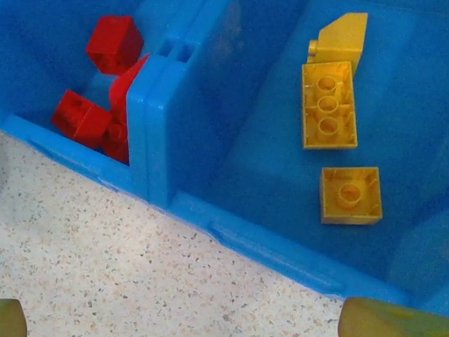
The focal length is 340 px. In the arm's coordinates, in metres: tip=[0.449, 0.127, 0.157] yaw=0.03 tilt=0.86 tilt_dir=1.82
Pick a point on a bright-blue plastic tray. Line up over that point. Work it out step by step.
Bright-blue plastic tray: at (218, 156)
Where the gripper would land: (234, 320)
Offset right in the image ≈ -0.002 m
Offset up in the image ≈ 0.109 m
Image right, in the arm's axes = (cos(yaw), sin(yaw)) = (cos(0.03), sin(0.03)) = (1.000, 0.030)
Image up, in the arm's axes = (-sin(yaw), cos(yaw)) = (-0.030, 1.000)
Move = offset right × image right + offset up × image up = -0.002 × (1.000, 0.030) + 0.109 × (-0.030, 1.000) = (-0.005, 0.109) m
Target = tip + move = (0.449, 0.127) + (-0.005, 0.109) = (0.444, 0.236) m
Distance to move = √((-0.005)² + 0.109²) = 0.109 m
Lined up before the move (within 0.02 m)? 0.109 ≥ 0.02, so no
